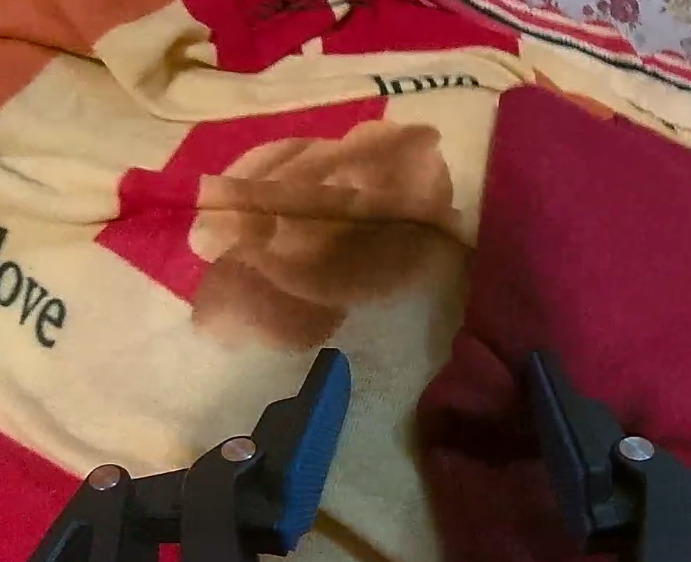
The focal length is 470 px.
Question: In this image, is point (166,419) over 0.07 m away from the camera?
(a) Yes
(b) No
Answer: (a)

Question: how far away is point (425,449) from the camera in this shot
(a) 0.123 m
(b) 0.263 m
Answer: (a)

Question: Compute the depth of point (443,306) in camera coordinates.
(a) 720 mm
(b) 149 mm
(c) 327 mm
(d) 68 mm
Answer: (b)

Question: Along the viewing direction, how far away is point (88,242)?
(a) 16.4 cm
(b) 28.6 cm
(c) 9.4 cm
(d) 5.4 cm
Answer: (a)

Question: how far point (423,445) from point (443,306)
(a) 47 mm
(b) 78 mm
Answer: (a)

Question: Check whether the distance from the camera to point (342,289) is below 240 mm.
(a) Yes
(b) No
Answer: (a)

